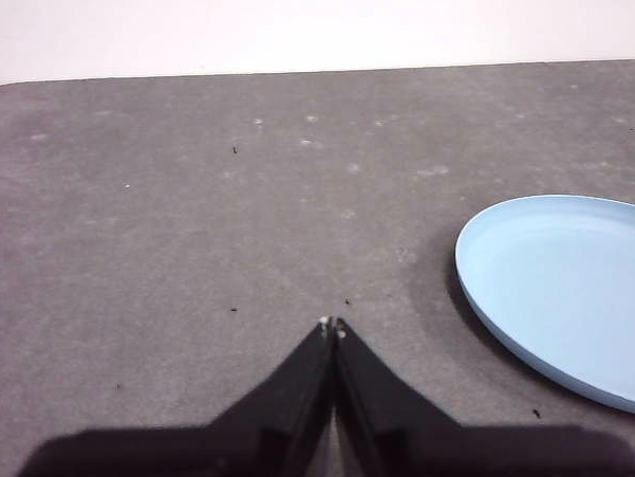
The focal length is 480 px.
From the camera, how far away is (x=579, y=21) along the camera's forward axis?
2.560ft

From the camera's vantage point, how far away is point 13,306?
31.3 cm

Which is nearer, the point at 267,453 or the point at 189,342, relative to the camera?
the point at 267,453

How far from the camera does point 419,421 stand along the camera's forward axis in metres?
0.079

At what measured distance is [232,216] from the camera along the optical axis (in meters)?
0.404

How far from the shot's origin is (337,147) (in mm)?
522

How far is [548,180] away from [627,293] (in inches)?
6.83

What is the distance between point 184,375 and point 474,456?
238 mm

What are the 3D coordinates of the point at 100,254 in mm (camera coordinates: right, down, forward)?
(-159, 12, 359)

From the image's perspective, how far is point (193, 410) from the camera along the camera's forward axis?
0.815 ft

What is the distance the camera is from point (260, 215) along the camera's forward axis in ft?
1.330

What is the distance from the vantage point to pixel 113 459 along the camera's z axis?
0.177ft

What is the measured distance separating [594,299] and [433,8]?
0.582 meters

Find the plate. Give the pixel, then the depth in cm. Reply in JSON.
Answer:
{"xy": [570, 294], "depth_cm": 31.3}

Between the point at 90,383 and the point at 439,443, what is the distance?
10.05 inches

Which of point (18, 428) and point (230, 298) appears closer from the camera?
point (18, 428)

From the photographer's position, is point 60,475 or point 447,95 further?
point 447,95

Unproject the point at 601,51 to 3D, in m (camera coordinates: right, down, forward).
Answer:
(0.491, -0.324, 0.817)
